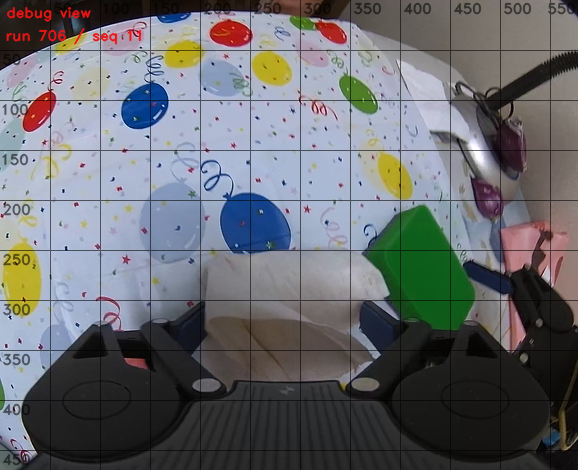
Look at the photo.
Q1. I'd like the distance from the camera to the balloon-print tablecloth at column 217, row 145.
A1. about 17.6 cm

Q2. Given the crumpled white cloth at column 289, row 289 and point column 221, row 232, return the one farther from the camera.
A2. point column 221, row 232

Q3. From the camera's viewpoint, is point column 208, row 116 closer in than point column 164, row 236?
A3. no

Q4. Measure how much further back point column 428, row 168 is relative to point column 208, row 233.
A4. about 7.7 cm

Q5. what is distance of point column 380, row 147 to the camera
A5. about 22.5 cm

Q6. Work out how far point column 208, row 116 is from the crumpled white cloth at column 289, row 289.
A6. about 13.8 cm

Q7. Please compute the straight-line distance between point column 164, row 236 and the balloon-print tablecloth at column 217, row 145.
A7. about 7.2 cm

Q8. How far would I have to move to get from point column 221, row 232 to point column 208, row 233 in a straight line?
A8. about 0.8 cm

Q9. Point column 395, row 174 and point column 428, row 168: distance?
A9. about 5.3 cm

